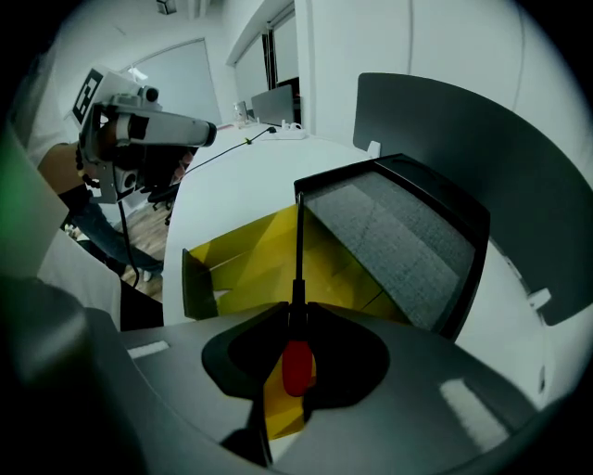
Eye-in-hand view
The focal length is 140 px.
The depth of the point at (385, 221) is 0.13 m.
Checking the point at (328, 310) against the point at (276, 262), the one with less depth is the point at (328, 310).
Of the point at (388, 269) and the point at (419, 221), the one farther from the camera is the point at (419, 221).
In the comparison between the point at (379, 238) and the point at (231, 291), the closer to the camera is the point at (379, 238).
The estimated distance from the point at (379, 238) to the point at (231, 291) is 0.17 m.
The point at (385, 221) and the point at (388, 269) sit about 0.06 m from each other.
